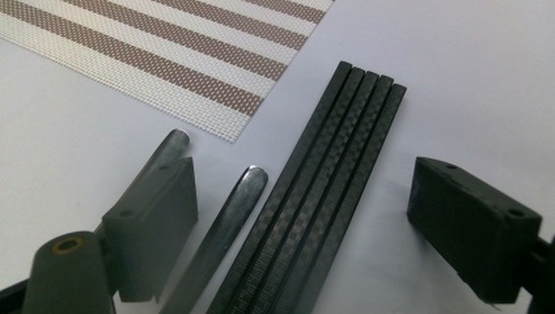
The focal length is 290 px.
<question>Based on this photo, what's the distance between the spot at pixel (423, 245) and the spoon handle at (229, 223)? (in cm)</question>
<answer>6.7</answer>
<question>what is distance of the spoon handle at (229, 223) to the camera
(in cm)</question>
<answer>10.0</answer>
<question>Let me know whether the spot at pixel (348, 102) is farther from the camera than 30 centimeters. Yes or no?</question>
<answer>no</answer>
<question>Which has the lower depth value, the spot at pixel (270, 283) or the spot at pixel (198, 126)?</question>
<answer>spot at pixel (270, 283)</answer>
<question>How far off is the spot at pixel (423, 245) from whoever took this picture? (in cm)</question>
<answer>9.6</answer>
